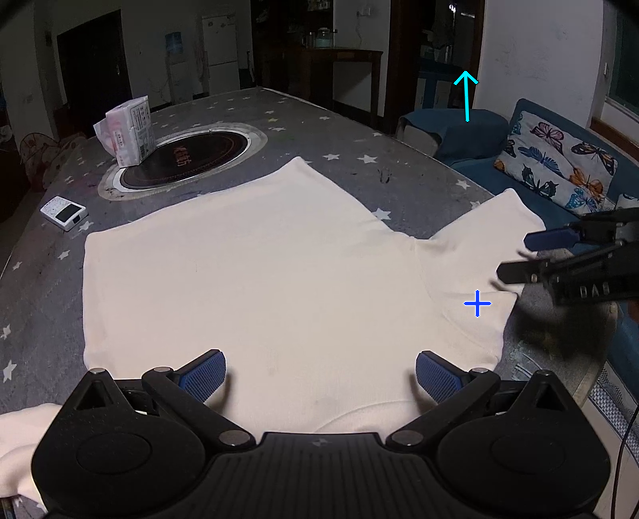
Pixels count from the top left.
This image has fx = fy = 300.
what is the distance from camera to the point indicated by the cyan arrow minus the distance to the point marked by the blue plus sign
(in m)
2.246 meters
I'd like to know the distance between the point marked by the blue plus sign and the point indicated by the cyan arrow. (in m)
3.595 meters
